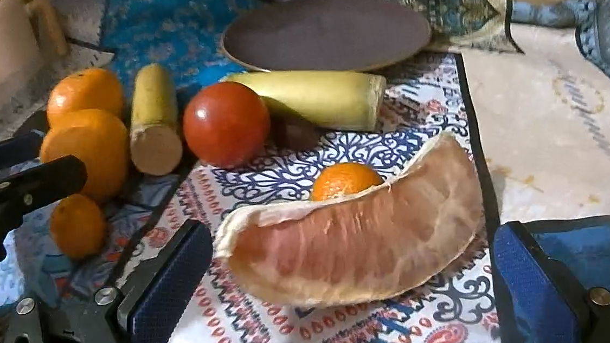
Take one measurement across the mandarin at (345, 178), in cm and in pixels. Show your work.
Actual span ≈ 2.8 cm
Opposite edges: (312, 186), (376, 172)
Apparent span = √((376 - 312)² + (186 - 172)²) = 66 px
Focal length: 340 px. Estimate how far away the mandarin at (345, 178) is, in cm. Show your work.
Distance = focal length × actual span / apparent span = 340 × 2.8 / 66 = 14.4 cm
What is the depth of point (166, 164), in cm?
17.7
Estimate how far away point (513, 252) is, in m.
0.092
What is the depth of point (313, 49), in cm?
29.0
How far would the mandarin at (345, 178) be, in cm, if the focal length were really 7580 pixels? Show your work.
Distance = focal length × actual span / apparent span = 7580 × 2.8 / 66 = 321.6 cm
